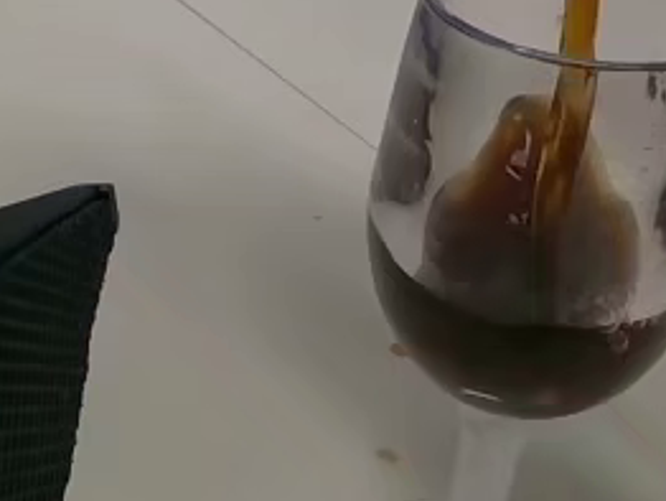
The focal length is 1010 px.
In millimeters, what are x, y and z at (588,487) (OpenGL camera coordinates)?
(77, -70, -306)

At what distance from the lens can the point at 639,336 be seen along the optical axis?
0.630 feet

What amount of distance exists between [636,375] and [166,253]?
0.216 meters

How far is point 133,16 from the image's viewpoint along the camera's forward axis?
0.543 meters

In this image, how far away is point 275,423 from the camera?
12.47 inches

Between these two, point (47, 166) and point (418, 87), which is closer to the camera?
point (418, 87)

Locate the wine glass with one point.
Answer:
(555, 275)

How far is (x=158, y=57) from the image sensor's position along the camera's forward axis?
509mm

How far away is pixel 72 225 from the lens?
88 mm

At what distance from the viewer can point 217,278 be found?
1.208ft

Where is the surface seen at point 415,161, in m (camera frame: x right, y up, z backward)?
(0.016, 0.017, -0.188)

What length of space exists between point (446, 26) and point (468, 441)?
11.2 centimetres

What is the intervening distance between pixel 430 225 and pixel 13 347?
121 mm

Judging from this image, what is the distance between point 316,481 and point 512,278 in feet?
0.448

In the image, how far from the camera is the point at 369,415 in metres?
0.323

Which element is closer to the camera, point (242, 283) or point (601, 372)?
point (601, 372)

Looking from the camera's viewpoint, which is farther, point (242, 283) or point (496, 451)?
point (242, 283)

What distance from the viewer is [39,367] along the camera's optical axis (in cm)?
8.2
